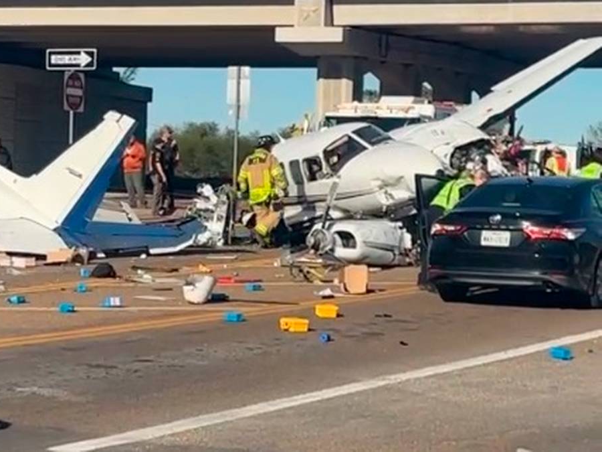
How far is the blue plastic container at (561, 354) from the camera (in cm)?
1425.8
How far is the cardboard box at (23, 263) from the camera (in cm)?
2215.6
